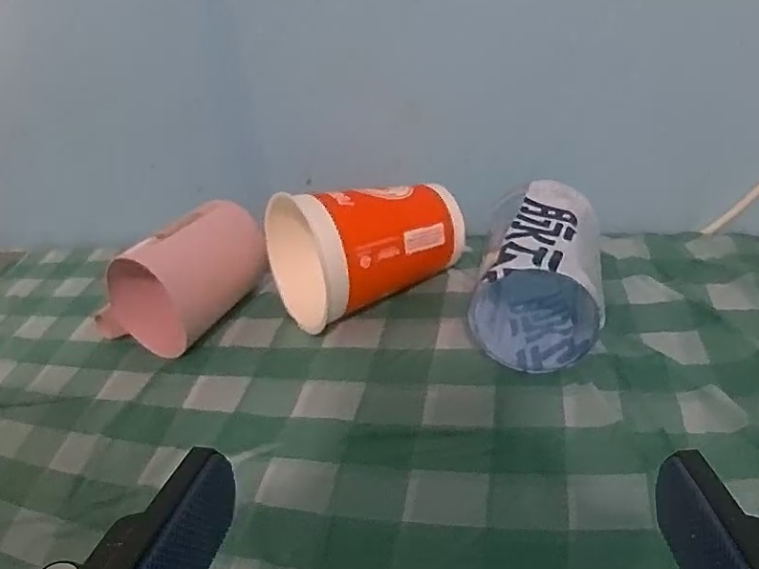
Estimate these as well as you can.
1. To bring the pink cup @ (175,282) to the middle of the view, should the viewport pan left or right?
Left
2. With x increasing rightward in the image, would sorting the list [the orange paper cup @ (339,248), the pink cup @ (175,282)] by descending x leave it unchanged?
Yes
